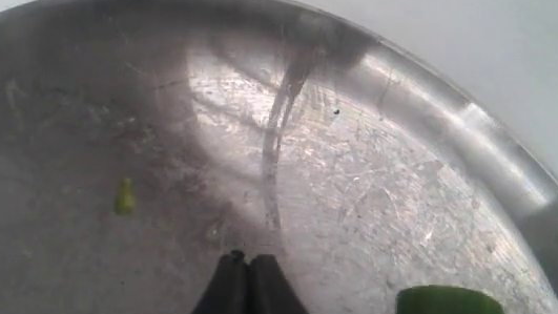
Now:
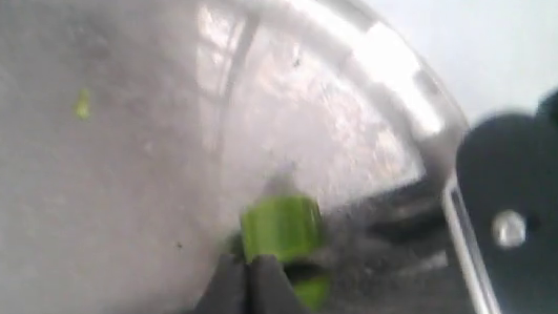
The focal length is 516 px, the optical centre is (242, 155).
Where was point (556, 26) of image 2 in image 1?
out of view
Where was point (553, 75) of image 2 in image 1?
out of view
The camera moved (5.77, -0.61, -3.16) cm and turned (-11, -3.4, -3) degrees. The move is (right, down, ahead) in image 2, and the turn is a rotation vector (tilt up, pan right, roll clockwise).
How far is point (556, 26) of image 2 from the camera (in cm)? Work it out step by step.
Same point in image 1: out of view, so can't triangulate
Estimated depth ~ 32.8 cm
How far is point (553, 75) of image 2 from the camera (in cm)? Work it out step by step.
Same point in image 1: out of view, so can't triangulate
Estimated depth ~ 30.7 cm
